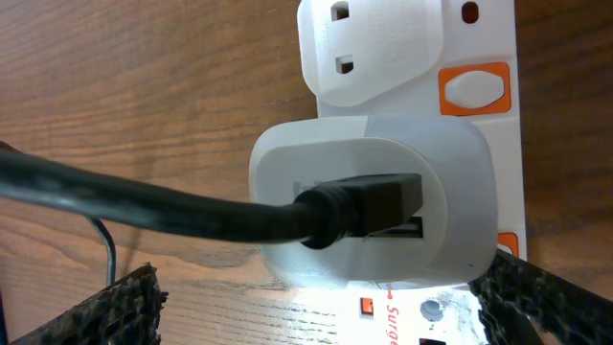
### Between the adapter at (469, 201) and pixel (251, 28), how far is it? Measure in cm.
13.1 centimetres

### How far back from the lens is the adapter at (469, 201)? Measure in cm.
7.1 centimetres

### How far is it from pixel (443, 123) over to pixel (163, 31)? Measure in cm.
16.7 centimetres

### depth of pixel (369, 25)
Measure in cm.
10.2 centimetres

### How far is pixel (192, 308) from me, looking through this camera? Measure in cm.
18.7 centimetres

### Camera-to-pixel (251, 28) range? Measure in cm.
15.4 centimetres

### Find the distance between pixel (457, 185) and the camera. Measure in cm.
7.1 centimetres

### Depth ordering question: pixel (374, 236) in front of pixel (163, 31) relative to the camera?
Yes

